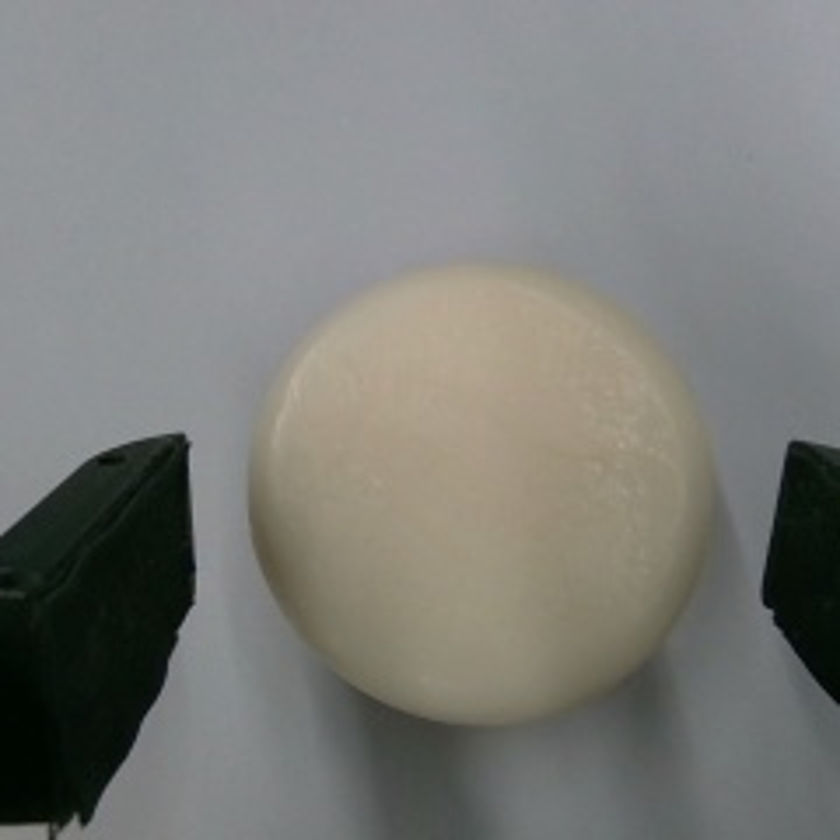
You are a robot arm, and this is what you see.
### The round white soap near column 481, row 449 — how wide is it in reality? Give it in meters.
0.063

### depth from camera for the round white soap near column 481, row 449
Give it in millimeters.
105

